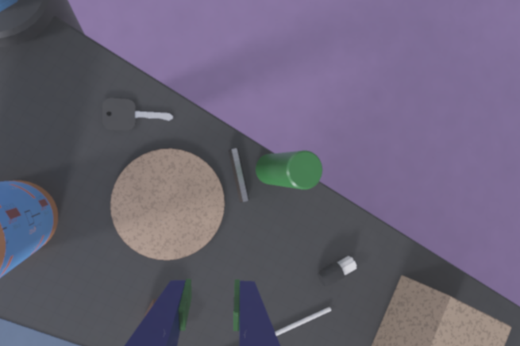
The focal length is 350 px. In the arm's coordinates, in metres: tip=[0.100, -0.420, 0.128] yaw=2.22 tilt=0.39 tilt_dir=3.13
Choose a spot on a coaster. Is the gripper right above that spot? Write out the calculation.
Coaster: pixel (167, 204)
Where the gripper would land: (174, 214)
Offset right in the picture ≈ -0.006 m
Offset up in the picture ≈ 0.008 m
Picture right, in the arm's axes = (cos(yaw), sin(yaw)) = (cos(2.22), sin(2.22)) = (-0.605, 0.797)
Picture up, in the arm's axes = (-sin(yaw), cos(yaw)) = (-0.797, -0.605)
Move = offset right × picture right + offset up × picture up = -0.006 × (-0.605, 0.797) + 0.008 × (-0.797, -0.605) = (-0.003, -0.010) m
Target = tip + move = (0.100, -0.420) + (-0.003, -0.010) = (0.097, -0.430) m
Distance to move = √((-0.003)² + (-0.010)²) = 0.010 m
Lined up (within 0.02 m)? 0.010 < 0.02, so yes
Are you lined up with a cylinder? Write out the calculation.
Cylinder: pixel (290, 169)
Where the gripper would land: (174, 214)
Offset right in the picture ≈ 0.074 m
Offset up in the picture ≈ 0.039 m
Picture right, in the arm's axes = (cos(yaw), sin(yaw)) = (cos(2.22), sin(2.22)) = (-0.605, 0.797)
Picture up, in the arm's axes = (-sin(yaw), cos(yaw)) = (-0.797, -0.605)
Move = offset right × picture right + offset up × picture up = 0.074 × (-0.605, 0.797) + 0.039 × (-0.797, -0.605) = (-0.076, 0.035) m
Target = tip + move = (0.100, -0.420) + (-0.076, 0.035) = (0.024, -0.385) m
Distance to move = √((-0.076)² + 0.035²) = 0.084 m
Lined up (within 0.02 m)? 0.084 ≥ 0.02, so no
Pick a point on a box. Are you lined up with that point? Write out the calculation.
Box: pixel (437, 330)
Where the gripper would land: (174, 214)
Offset right in the picture ≈ 0.217 m
Offset up in the picture ≈ -0.097 m
Picture right, in the arm's axes = (cos(yaw), sin(yaw)) = (cos(2.22), sin(2.22)) = (-0.605, 0.797)
Picture up, in the arm's axes = (-sin(yaw), cos(yaw)) = (-0.797, -0.605)
Move = offset right × picture right + offset up × picture up = 0.217 × (-0.605, 0.797) + (-0.097) × (-0.797, -0.605) = (-0.054, 0.232) m
Target = tip + move = (0.100, -0.420) + (-0.054, 0.232) = (0.046, -0.188) m
Distance to move = √((-0.054)² + 0.232²) = 0.238 m
Lined up (within 0.02 m)? 0.238 ≥ 0.02, so no
